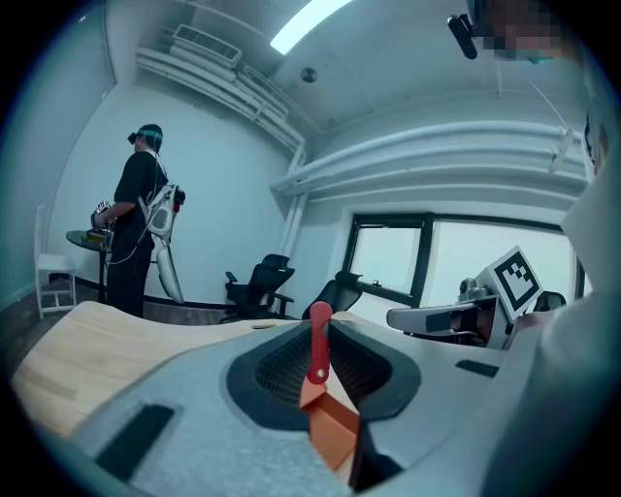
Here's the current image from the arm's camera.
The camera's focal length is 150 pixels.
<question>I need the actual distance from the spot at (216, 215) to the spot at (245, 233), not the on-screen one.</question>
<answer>Looks like 0.45m.</answer>
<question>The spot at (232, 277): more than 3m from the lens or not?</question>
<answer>no</answer>
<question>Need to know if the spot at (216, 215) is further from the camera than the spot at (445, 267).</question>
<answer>yes</answer>
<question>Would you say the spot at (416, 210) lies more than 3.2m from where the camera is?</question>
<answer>no</answer>
